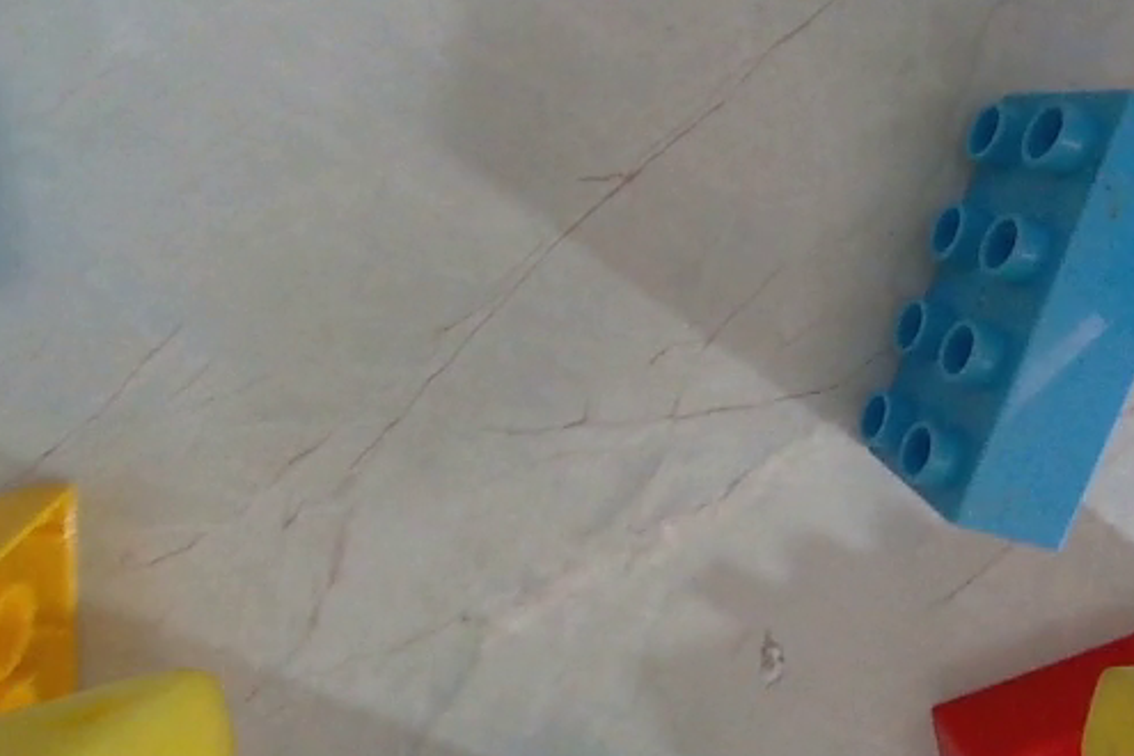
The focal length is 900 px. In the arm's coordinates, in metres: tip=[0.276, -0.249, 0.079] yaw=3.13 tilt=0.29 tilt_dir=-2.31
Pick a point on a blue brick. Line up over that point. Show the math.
Blue brick: at (1054, 315)
Spot straight below the gripper: (584, 501)
Error right in the image ≈ 0.062 m
Error up in the image ≈ 0.035 m
Image right, in the arm's axes = (cos(yaw), sin(yaw)) = (cos(3.13), sin(3.13)) = (-1.000, 0.012)
Image up, in the arm's axes = (-sin(yaw), cos(yaw)) = (-0.012, -1.000)
Move = error right × image right + error up × image up = 0.062 × (-1.000, 0.012) + 0.035 × (-0.012, -1.000) = (-0.062, -0.034) m
New position = tip + move = (0.276, -0.249) + (-0.062, -0.034) = (0.214, -0.283) m
Distance to move = √((-0.062)² + (-0.034)²) = 0.071 m
Lined up already (within 0.02 m)? 0.071 ≥ 0.02, so no
